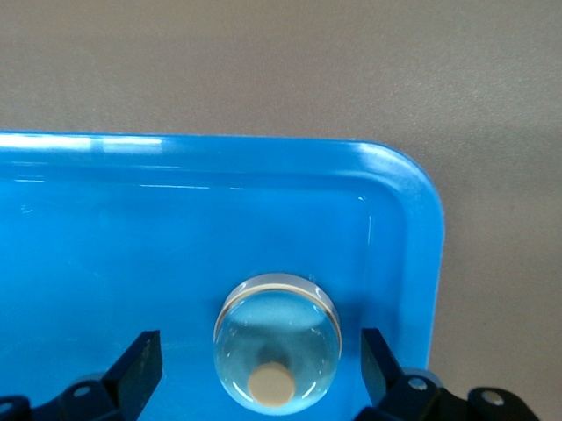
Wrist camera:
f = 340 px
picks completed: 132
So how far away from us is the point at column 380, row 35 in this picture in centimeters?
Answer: 15.1
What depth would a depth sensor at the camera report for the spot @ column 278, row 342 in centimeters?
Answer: 14.3
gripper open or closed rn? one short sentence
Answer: The gripper is open.
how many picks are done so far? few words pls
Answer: 132 picks
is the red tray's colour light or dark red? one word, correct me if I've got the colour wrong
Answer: Blue
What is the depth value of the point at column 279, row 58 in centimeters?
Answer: 15.6
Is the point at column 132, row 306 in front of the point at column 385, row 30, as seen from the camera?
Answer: nope
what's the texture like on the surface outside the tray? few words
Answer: fine, grainy speckle
